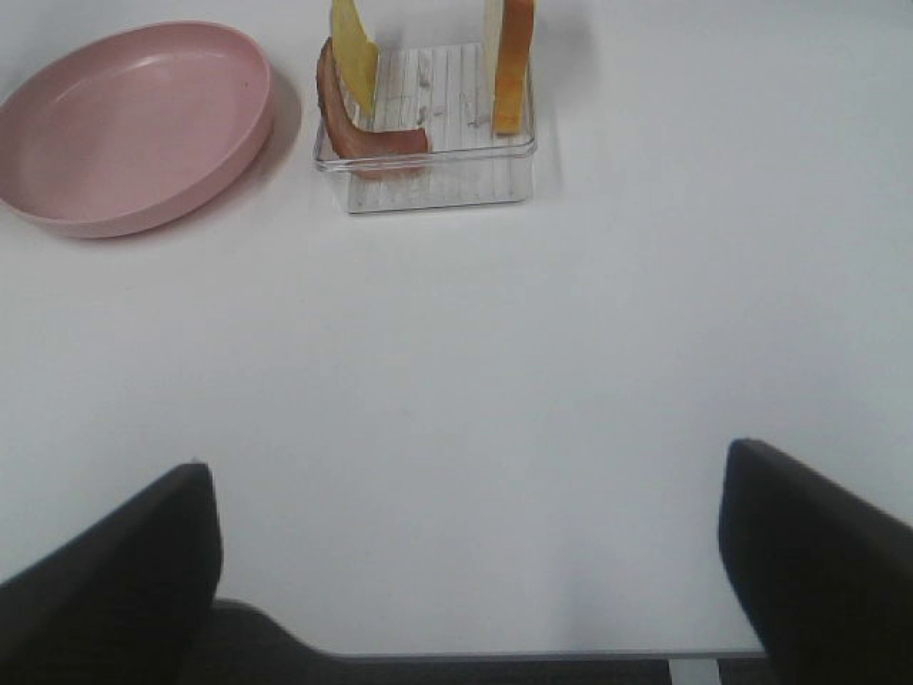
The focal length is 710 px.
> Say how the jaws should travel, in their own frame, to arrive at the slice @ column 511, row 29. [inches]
Right by 1.5 in, up by 3.2 in, forward by 13.8 in
